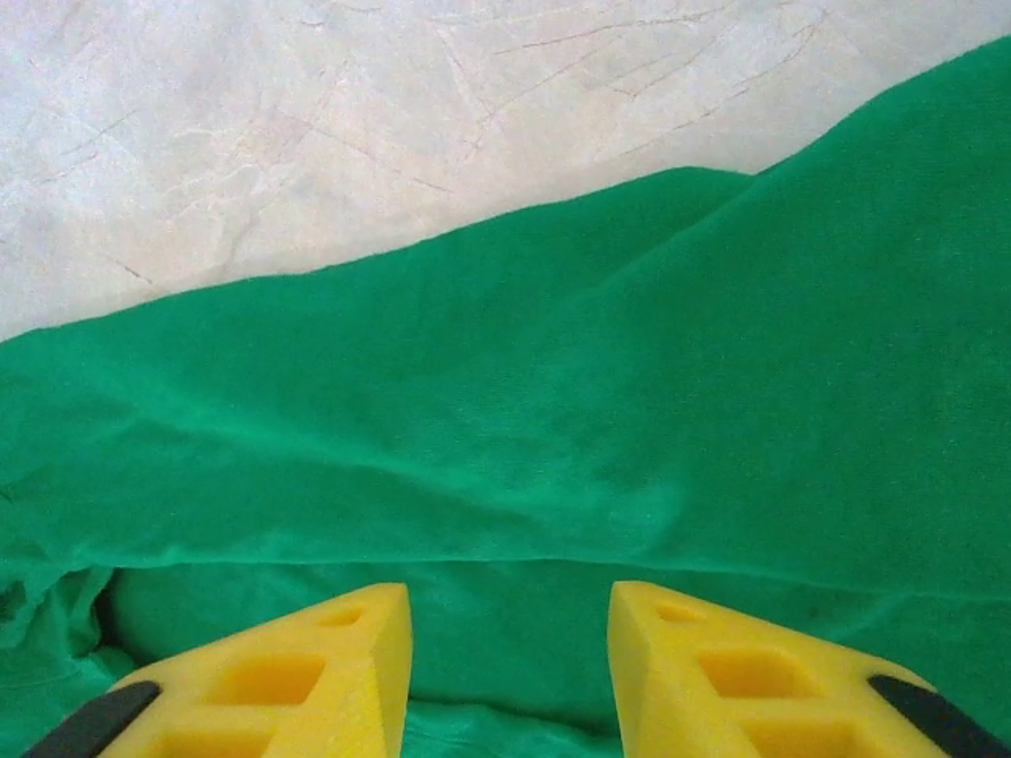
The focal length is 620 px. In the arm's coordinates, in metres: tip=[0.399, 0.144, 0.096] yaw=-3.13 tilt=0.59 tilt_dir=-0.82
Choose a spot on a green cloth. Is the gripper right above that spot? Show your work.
Green cloth: pixel (724, 387)
Where the gripper would land: (623, 507)
Offset right in the image ≈ 0.024 m
Offset up in the image ≈ 0.032 m
Image right, in the arm's axes = (cos(yaw), sin(yaw)) = (cos(-3.13), sin(-3.13)) = (-1.000, -0.012)
Image up, in the arm's axes = (-sin(yaw), cos(yaw)) = (0.012, -1.000)
Move = offset right × image right + offset up × image up = 0.024 × (-1.000, -0.012) + 0.032 × (0.012, -1.000) = (-0.024, -0.032) m
New position = tip + move = (0.399, 0.144) + (-0.024, -0.032) = (0.375, 0.112) m
Distance to move = √((-0.024)² + (-0.032)²) = 0.040 m
Lined up (within 0.02 m)? 0.040 ≥ 0.02, so no
